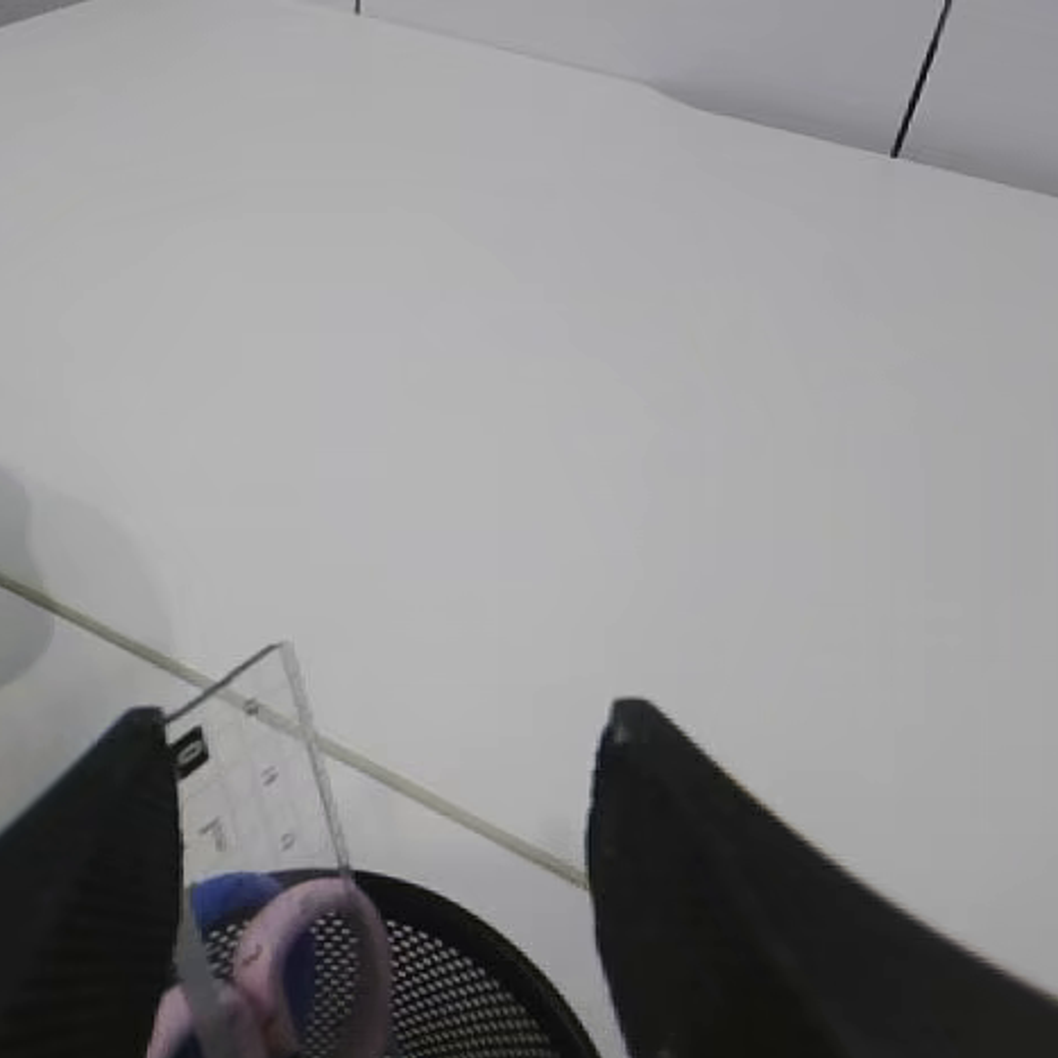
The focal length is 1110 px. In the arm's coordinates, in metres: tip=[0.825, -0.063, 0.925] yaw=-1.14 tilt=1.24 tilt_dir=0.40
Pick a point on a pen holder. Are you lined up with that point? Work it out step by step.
Pen holder: at (456, 997)
Going straight down, the gripper lands at: (345, 973)
Error right in the image ≈ 0.017 m
Error up in the image ≈ 0.002 m
Image right, in the arm's axes = (cos(yaw), sin(yaw)) = (cos(-1.14), sin(-1.14)) = (0.418, -0.909)
Image up, in the arm's axes = (-sin(yaw), cos(yaw)) = (0.909, 0.418)
Move = error right × image right + error up × image up = 0.017 × (0.418, -0.909) + 0.002 × (0.909, 0.418) = (0.009, -0.015) m
New position = tip + move = (0.825, -0.063) + (0.009, -0.015) = (0.834, -0.078) m
Distance to move = √(0.009² + (-0.015)²) = 0.017 m
Lined up (within 0.02 m)? 0.017 < 0.02, so yes
